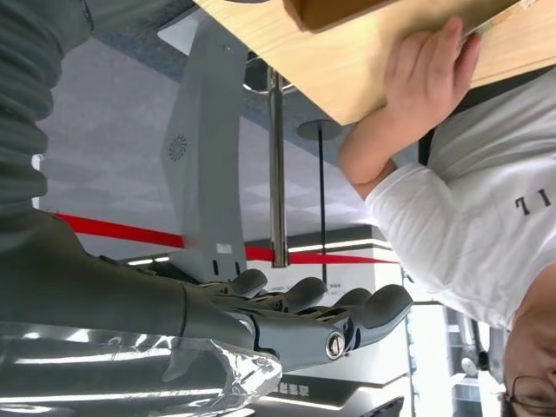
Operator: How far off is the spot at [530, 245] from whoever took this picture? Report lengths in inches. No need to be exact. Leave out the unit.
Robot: 26
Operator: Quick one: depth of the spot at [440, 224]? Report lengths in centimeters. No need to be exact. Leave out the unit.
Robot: 68
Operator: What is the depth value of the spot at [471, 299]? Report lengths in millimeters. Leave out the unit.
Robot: 680
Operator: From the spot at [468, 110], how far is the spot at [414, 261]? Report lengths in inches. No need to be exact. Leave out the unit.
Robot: 13
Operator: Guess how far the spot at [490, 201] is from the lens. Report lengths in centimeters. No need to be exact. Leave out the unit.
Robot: 67
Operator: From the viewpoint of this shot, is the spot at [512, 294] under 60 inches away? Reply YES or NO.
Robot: YES.
